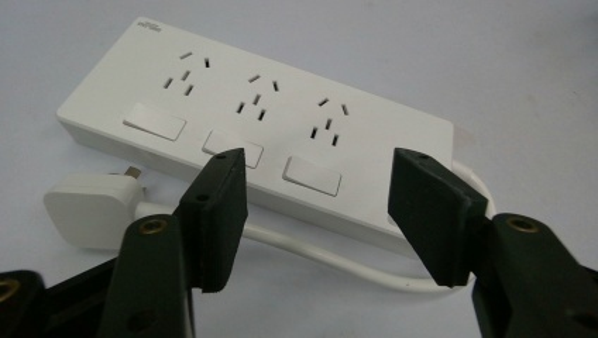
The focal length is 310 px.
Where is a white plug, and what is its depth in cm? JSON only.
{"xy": [88, 204], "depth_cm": 13.0}
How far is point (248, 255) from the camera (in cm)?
16.3
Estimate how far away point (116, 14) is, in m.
0.22
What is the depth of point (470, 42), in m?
0.27
